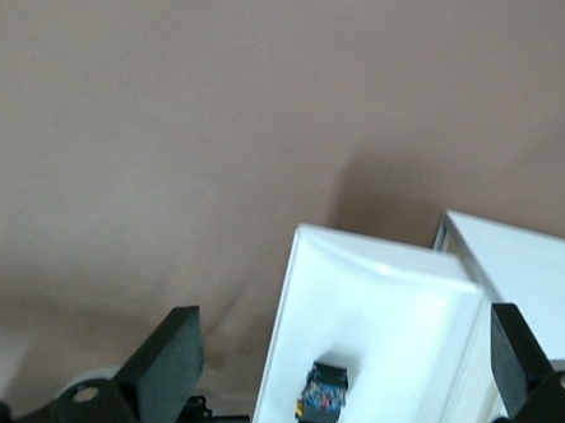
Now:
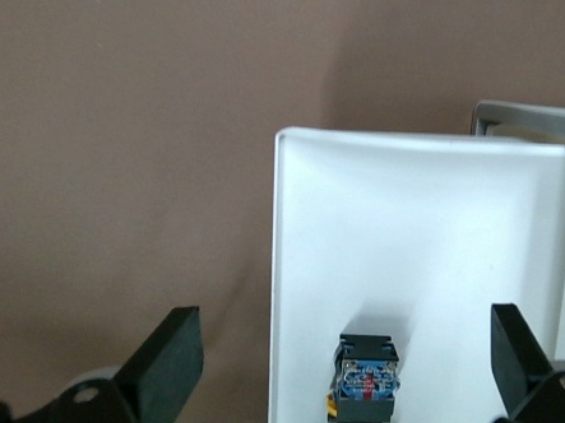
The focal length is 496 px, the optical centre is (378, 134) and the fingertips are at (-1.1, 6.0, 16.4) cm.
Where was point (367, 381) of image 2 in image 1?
[325, 398]
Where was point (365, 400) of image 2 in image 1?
[321, 410]
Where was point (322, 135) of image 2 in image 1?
[327, 233]
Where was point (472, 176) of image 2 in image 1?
[421, 279]
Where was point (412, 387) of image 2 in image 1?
[353, 406]
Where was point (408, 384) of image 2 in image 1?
[351, 403]
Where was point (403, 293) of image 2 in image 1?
[361, 343]
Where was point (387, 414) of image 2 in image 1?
[333, 421]
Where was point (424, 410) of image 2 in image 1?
[357, 422]
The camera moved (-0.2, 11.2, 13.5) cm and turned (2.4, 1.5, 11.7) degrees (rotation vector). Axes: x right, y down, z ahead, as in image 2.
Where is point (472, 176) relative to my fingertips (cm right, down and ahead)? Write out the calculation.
Same point in image 1: (421, 279)
Lens distortion: small
Corrected for the turn = (421, 279) rotated by (-2.4, -1.5, -11.7) degrees = (439, 291)
Disparity in y = 291 - 176 = 115 px
Pixels from centre = 291 - 134 = 157 px
Depth = (focal length * move down - pixels from centre * move ahead) / disparity = (496 * 11.2 - 157 * 13.5) / 115 = (5555.2 - 2119.5) / 115 = 3435.7 / 115 = 29.9 cm
Right of the camera = (x - centre x) * depth / focal length = (472 - 378) * 29.9 / 496 = 5.7 cm
Down from the camera = (y - centre y) * depth / focal length = (176 - 134) * 29.9 / 496 = 2.5 cm
Offset = (right, down, depth) - fingertips = (5.7, 2.5, 29.9) - (-1.1, 6.0, 16.4) = (6.8, -3.5, 13.5) cm
Would closing now pinch that exact spot? no
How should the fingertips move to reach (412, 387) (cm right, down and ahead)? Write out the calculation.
Same point in image 1: (353, 406)
Lens distortion: small
Corrected for the turn = (353, 406) rotated by (-2.4, -1.5, -11.7) degrees = (399, 434)
Disparity in y = 434 - 387 = 47 px
Pixels from centre = 434 - 134 = 300 px
Depth = (focal length * move down - pixels from centre * move ahead) / disparity = (496 * 11.2 - 300 * 13.5) / 47 = (5555.2 - 4050) / 47 = 1505.2 / 47 = 32.0 cm
Right of the camera: about 2.3 cm
Down from the camera: about 16.5 cm
Offset = (right, down, depth) - fingertips = (2.3, 16.5, 32.0) - (-1.1, 6.0, 16.4) = (3.4, 10.5, 15.6) cm
Would closing now pinch that exact spot? no
